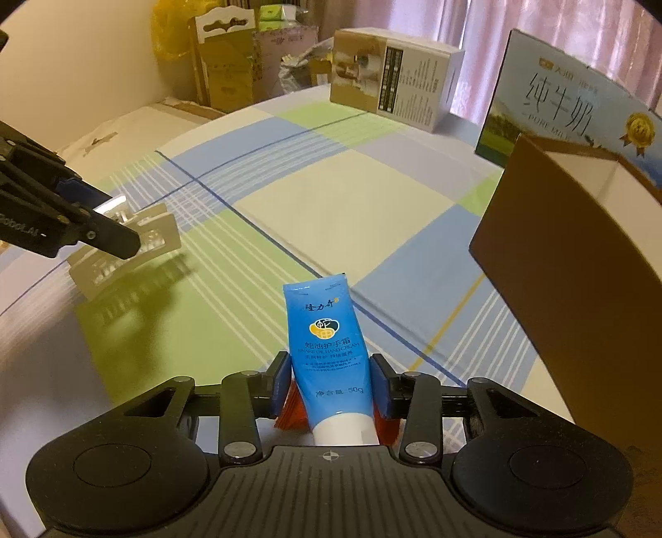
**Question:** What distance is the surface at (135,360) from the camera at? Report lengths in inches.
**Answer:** 6.9 in

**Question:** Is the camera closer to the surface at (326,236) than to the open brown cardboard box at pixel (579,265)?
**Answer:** No

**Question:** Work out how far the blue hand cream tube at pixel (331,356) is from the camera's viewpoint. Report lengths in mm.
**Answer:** 134 mm

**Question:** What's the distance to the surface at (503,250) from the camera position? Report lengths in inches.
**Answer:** 8.5 in

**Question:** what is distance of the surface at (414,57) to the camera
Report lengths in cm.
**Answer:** 33.1 cm

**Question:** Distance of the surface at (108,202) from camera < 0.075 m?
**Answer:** No

